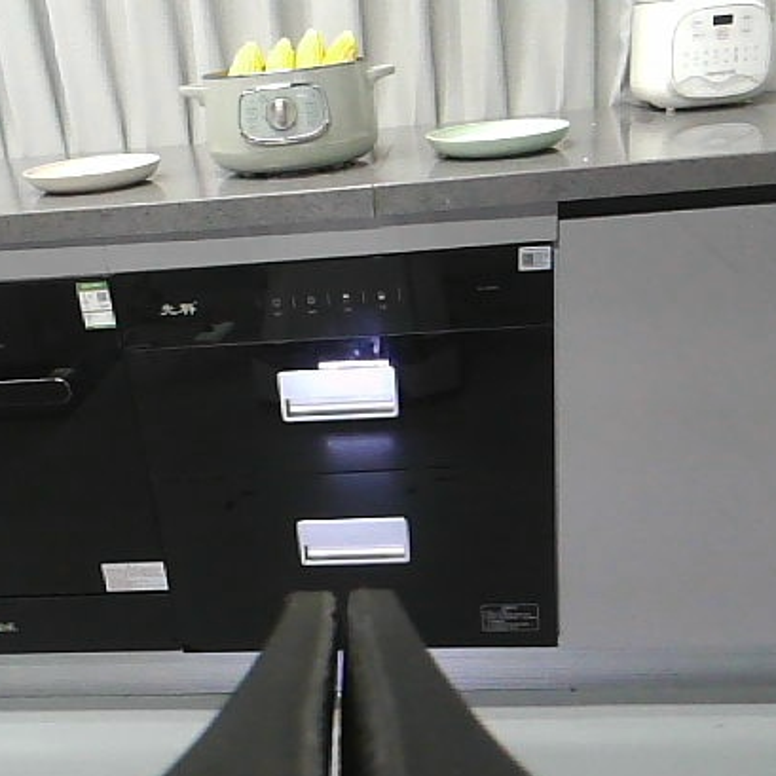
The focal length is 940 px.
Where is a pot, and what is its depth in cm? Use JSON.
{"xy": [295, 118], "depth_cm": 122.7}
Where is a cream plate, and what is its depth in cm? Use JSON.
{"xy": [67, 171], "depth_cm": 142.3}
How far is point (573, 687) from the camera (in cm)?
145.7
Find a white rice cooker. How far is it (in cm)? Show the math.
Location: (699, 52)
Edges: (630, 55), (771, 55)
Size in the image = 771 − 630 = 141 px
True size ≈ 21.2 cm
Depth = focal length × true size / size in the image = 940 × 21.2 / 141 = 141.3 cm
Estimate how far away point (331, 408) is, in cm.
130.2
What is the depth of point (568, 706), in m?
1.450
